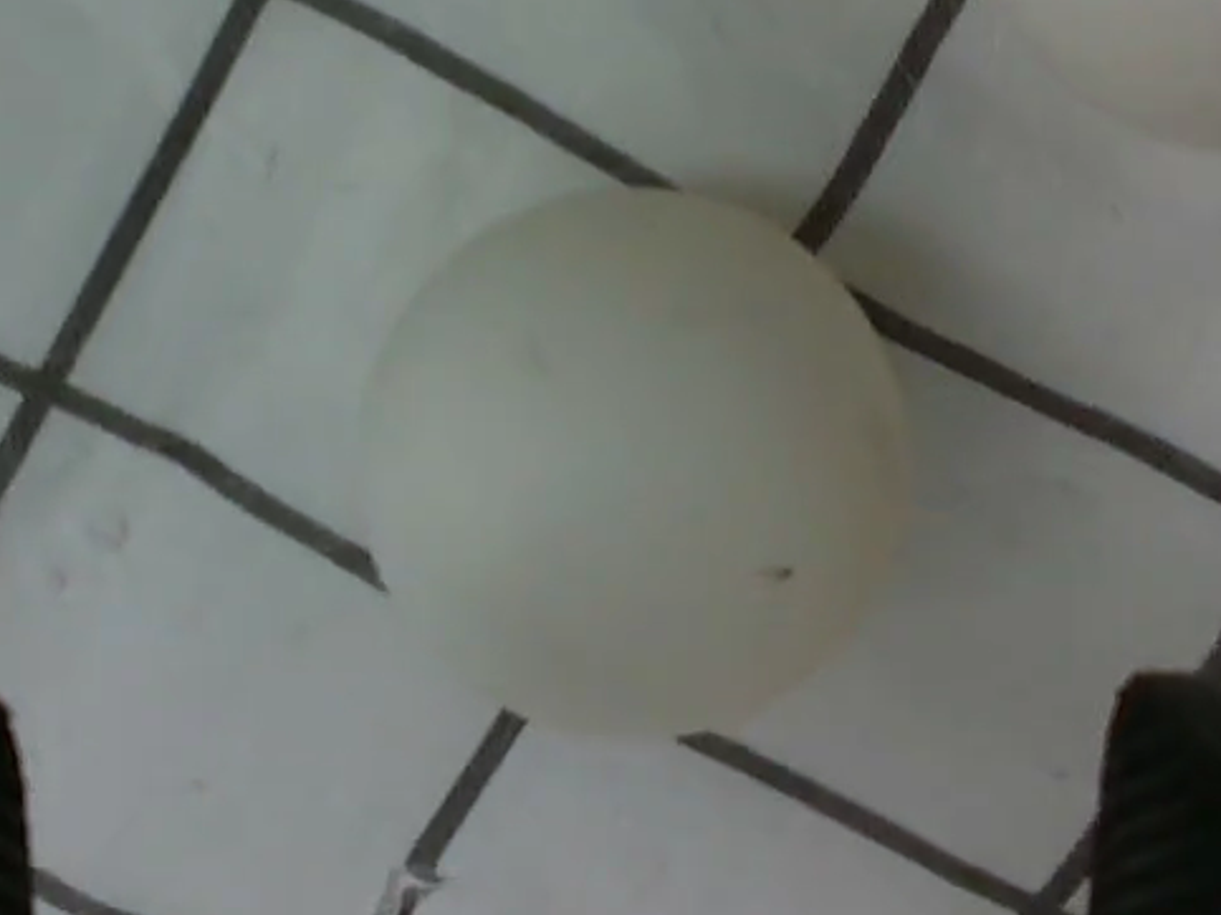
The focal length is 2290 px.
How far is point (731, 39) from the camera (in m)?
0.180
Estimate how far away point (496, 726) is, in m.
0.193
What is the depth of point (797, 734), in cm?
19.2
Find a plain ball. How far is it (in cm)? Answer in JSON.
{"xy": [633, 494], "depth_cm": 15.5}
